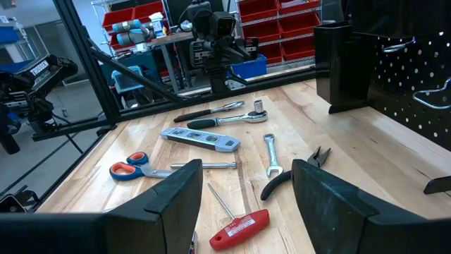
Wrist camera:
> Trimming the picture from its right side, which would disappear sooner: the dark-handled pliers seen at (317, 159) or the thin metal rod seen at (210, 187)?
The dark-handled pliers
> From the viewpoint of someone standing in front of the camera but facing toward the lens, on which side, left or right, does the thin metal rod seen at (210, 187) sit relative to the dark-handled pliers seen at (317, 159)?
Right
